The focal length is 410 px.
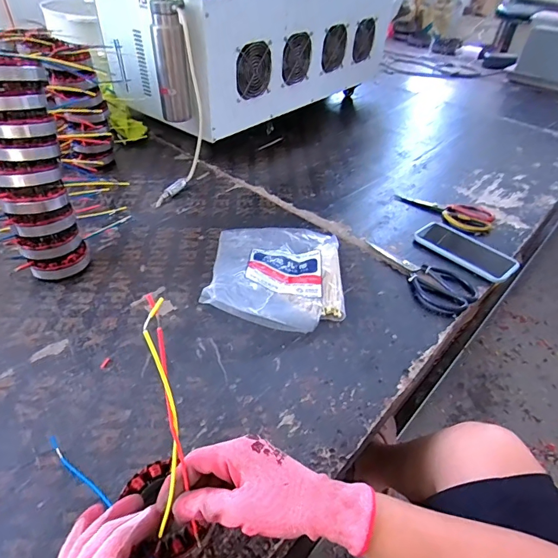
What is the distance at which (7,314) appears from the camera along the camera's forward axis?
56.4 centimetres

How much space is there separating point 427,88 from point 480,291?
1.13 m

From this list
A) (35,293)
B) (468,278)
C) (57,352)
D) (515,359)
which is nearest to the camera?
(57,352)

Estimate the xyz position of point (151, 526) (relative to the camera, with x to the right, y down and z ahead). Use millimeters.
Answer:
(-99, 192, 318)

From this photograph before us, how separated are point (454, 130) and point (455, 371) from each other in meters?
0.71

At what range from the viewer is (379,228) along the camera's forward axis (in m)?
0.78

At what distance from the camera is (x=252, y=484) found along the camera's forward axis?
30.9cm

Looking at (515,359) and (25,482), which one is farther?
(515,359)

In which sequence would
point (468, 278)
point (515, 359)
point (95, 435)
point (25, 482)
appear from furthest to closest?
point (515, 359) → point (468, 278) → point (95, 435) → point (25, 482)

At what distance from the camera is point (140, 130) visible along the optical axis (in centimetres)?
99.2

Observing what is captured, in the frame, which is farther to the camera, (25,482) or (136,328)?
(136,328)

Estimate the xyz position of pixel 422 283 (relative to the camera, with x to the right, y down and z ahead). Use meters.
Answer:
(0.225, 0.006, 0.644)

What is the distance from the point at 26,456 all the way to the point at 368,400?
373 millimetres

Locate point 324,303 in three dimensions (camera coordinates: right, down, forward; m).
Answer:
(0.066, 0.036, 0.594)

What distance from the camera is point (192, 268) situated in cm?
66.0

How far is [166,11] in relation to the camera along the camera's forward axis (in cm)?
75.2

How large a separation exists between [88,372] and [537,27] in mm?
1757

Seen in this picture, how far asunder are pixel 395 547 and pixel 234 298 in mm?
325

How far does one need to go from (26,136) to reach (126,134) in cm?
48.5

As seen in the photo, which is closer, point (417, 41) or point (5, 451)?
point (5, 451)

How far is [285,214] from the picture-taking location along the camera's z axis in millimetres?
793

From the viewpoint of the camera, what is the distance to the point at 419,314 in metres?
0.60

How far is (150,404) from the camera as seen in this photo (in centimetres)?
47.3
